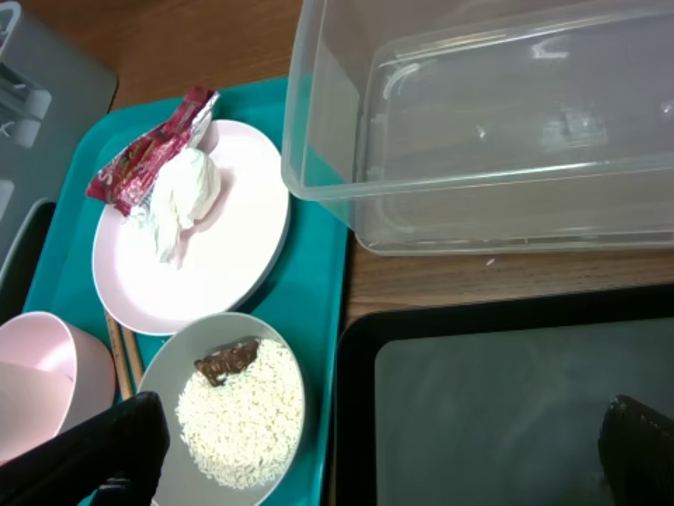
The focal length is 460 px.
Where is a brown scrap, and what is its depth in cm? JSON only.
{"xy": [222, 361], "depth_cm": 29.8}
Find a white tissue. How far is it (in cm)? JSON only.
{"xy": [183, 190], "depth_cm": 35.2}
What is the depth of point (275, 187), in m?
0.355
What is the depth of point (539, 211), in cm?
25.0
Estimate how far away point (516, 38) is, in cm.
34.5
